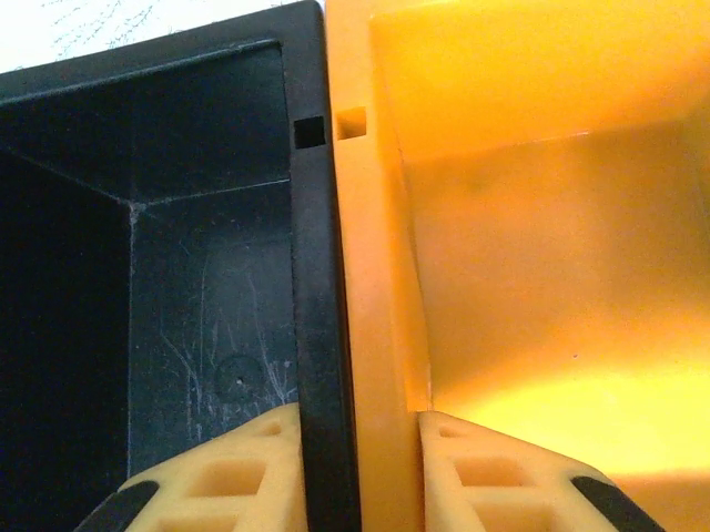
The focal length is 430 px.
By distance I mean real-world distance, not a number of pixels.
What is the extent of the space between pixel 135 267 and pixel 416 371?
12.9 centimetres

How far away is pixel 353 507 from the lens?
7.6cm

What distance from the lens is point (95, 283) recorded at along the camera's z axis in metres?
0.159

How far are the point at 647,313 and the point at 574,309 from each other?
0.022 metres

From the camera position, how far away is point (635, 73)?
0.122 metres

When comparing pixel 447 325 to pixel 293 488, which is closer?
pixel 293 488

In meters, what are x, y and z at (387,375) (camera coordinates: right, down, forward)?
(0.005, 0.020, 0.079)

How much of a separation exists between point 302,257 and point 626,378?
0.115 meters

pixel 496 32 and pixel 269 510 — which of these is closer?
pixel 269 510

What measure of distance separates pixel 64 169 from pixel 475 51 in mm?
137

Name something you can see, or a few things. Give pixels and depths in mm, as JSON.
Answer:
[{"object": "yellow-orange bin", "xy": [534, 222], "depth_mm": 149}, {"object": "black bin", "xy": [166, 244], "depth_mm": 175}]

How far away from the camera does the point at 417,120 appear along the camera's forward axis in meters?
0.136

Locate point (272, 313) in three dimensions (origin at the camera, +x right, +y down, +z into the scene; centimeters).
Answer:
(-3.2, 1.8, 16.2)

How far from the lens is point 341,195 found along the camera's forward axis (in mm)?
89

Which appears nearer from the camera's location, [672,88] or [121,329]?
[672,88]

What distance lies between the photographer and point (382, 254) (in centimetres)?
8.5

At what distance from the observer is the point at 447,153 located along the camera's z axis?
15.7 cm

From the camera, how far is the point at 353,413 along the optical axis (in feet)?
0.261
